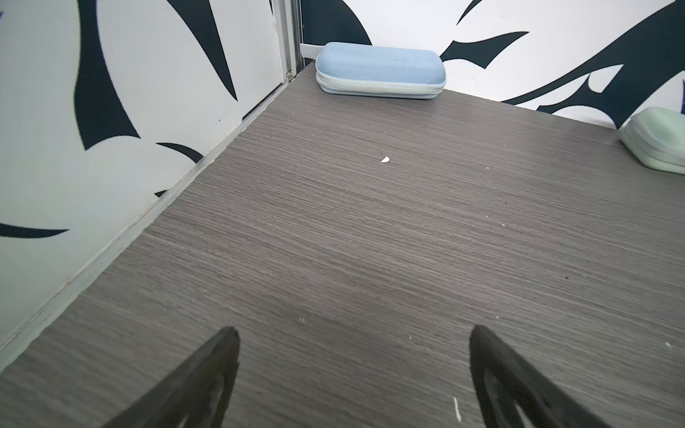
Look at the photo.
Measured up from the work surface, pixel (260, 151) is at 0 millimetres.
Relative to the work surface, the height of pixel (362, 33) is 41 millimetres.
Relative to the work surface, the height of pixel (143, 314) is 0 millimetres.
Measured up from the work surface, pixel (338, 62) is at 38 millimetres.
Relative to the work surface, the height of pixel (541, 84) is 25 millimetres.
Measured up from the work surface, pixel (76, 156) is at 26 millimetres.
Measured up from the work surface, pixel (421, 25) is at 65 millimetres.
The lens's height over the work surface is 163 millimetres.
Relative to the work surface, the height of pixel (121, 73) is 62 millimetres.
